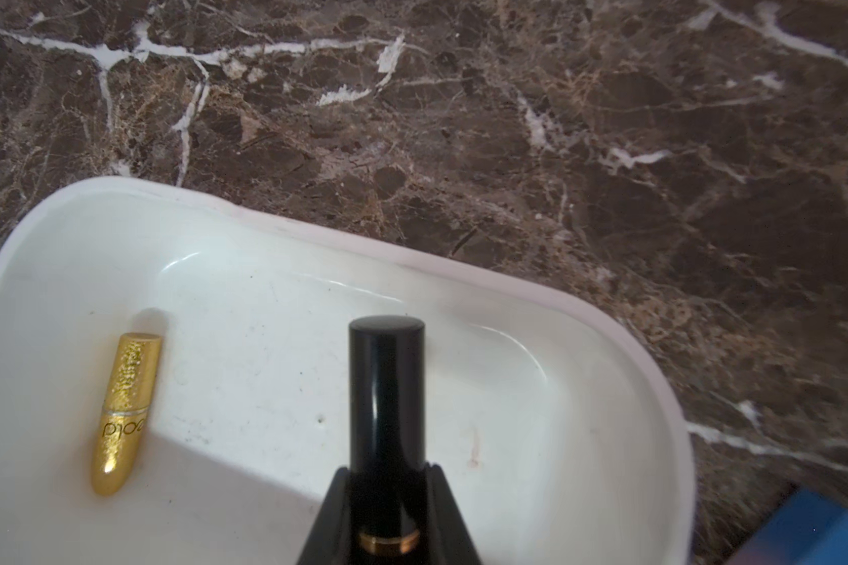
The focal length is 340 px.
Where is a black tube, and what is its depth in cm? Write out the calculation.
Location: (386, 338)
Endpoints: (351, 429), (424, 429)
Size in pixels = 424 − 351 = 73 px
Actual size ≈ 1.7 cm
Depth = focal length × actual size / size in pixels = 340 × 1.7 / 73 = 7.9 cm
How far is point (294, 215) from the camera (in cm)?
18.5
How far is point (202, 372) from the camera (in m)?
0.181
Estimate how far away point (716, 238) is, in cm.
16.0
